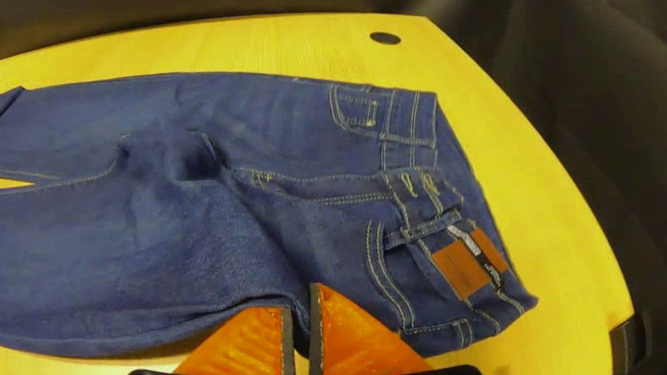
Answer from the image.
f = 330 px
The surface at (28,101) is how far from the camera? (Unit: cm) 31.7 centimetres.
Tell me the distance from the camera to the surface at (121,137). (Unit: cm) 27.9 centimetres.
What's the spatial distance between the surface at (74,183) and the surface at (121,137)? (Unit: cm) 7.5 centimetres.
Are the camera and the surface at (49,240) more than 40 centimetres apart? No.
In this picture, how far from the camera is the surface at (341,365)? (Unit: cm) 8.7 centimetres.
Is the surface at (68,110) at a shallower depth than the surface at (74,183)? No.
